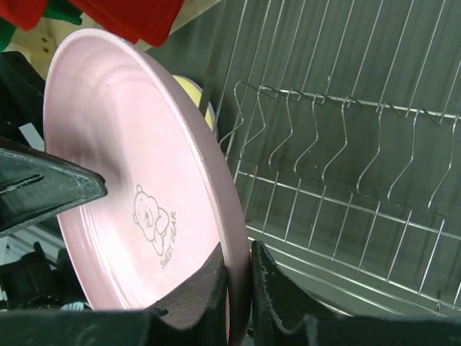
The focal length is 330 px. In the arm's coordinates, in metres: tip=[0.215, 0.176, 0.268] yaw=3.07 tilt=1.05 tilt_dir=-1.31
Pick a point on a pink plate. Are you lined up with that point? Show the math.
Pink plate: pixel (120, 119)
Going straight down, the gripper lands at: (357, 238)
Gap right in the picture: about -0.075 m
Gap up in the picture: about 0.070 m
Picture right, in the arm's axes = (cos(yaw), sin(yaw)) = (cos(3.07), sin(3.07)) = (-0.997, 0.072)
Picture up, in the arm's axes = (-sin(yaw), cos(yaw)) = (-0.072, -0.997)
Move = gap right * picture right + gap up * picture up = -0.075 * (-0.997, 0.072) + 0.070 * (-0.072, -0.997) = (0.070, -0.075) m
Target = tip + move = (0.215, 0.176) + (0.070, -0.075) = (0.285, 0.101) m
Length of the move = sqrt(0.070^2 + (-0.075)^2) = 0.103 m
Lined up (within 0.02 m)? 0.103 >= 0.02, so no
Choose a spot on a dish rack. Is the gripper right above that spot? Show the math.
Dish rack: pixel (369, 111)
Going straight down, the gripper lands at: (357, 238)
Gap right in the picture: about 0.018 m
Gap up in the picture: about 0.143 m
Picture right, in the arm's axes = (cos(yaw), sin(yaw)) = (cos(3.07), sin(3.07)) = (-0.997, 0.072)
Picture up, in the arm's axes = (-sin(yaw), cos(yaw)) = (-0.072, -0.997)
Move = gap right * picture right + gap up * picture up = 0.018 * (-0.997, 0.072) + 0.143 * (-0.072, -0.997) = (-0.028, -0.141) m
Target = tip + move = (0.215, 0.176) + (-0.028, -0.141) = (0.187, 0.035) m
Length of the move = sqrt((-0.028)^2 + (-0.141)^2) = 0.144 m
Lined up (within 0.02 m)? 0.144 >= 0.02, so no
